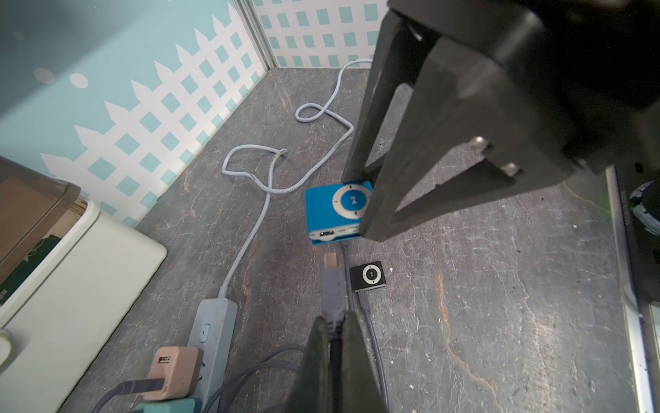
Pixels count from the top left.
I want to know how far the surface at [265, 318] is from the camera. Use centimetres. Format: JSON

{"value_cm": 30.1}

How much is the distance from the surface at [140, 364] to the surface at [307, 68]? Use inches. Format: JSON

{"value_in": 25.7}

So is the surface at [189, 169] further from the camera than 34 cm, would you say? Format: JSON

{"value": true}

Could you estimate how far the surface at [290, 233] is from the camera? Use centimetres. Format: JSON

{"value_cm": 36.0}

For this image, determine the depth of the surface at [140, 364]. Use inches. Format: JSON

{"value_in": 12.2}

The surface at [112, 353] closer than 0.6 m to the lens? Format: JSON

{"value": true}

